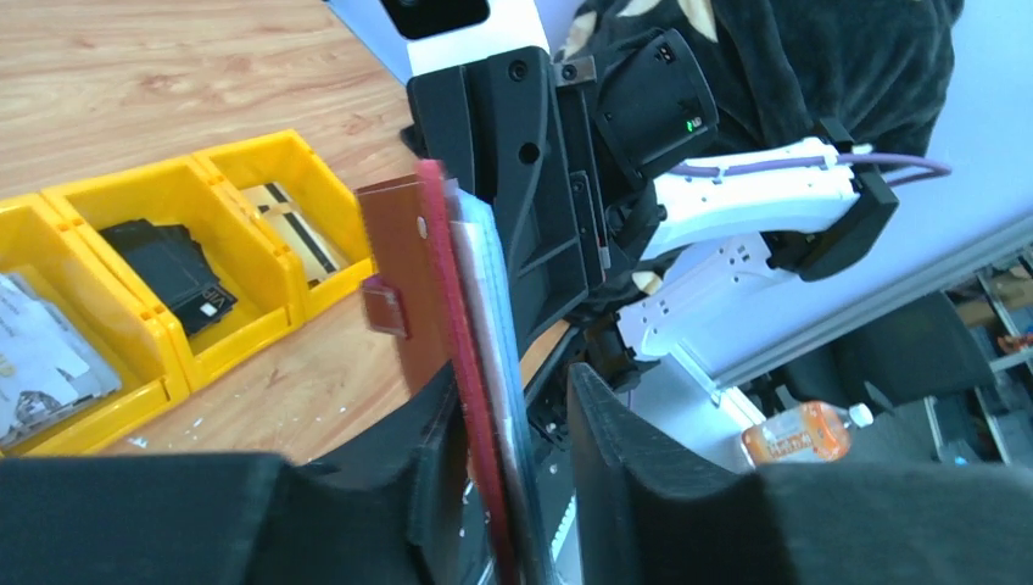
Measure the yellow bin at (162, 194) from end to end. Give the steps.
Real size ≈ 18.2 cm
Edges: (124, 172), (259, 349)
Size in pixels = √((259 − 124)² + (349 − 172)²) = 223 px
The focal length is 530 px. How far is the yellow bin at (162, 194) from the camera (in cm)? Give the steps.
Distance from the camera = focal length × real size / size in pixels = 530 × 18.2 / 223 = 43.3 cm
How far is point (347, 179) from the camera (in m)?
0.688
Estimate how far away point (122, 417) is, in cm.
37.8
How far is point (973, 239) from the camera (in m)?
0.708
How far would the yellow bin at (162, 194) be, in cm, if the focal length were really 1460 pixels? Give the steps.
Distance from the camera = focal length × real size / size in pixels = 1460 × 18.2 / 223 = 119.2 cm
